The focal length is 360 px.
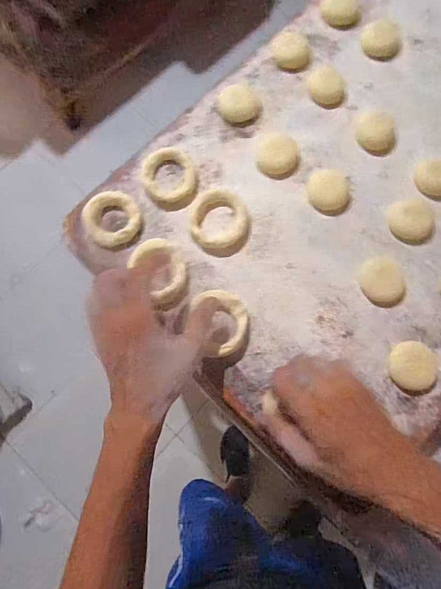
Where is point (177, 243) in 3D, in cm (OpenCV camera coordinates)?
(-4.6, -5.4, 39.0)

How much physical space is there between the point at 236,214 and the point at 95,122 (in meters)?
1.35

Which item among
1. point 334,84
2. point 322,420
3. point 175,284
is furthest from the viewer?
point 334,84

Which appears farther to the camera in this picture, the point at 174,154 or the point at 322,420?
the point at 174,154

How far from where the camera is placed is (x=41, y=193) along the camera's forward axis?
58.51 inches

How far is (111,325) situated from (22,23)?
142.1 cm

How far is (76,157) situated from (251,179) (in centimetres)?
135.0

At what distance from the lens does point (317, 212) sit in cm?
39.9

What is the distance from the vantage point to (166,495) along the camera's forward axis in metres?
1.15

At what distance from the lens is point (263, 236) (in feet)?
1.30

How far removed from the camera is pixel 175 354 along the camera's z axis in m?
0.31

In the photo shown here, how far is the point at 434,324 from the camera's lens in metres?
0.38

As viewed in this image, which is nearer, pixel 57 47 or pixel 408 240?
pixel 408 240

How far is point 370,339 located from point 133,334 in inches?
9.32

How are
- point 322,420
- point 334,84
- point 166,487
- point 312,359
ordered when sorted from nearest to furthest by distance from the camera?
point 322,420
point 312,359
point 334,84
point 166,487

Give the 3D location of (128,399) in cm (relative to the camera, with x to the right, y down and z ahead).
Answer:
(-7.5, 8.6, 29.8)

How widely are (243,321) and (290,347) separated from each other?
0.06 metres

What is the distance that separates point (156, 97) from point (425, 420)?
153.5 centimetres

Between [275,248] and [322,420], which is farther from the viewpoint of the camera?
[275,248]

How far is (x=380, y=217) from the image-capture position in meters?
0.40

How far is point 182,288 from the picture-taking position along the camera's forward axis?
379mm

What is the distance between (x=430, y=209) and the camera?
39.4 cm

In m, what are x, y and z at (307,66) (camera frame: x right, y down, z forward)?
(0.103, -0.270, 0.432)
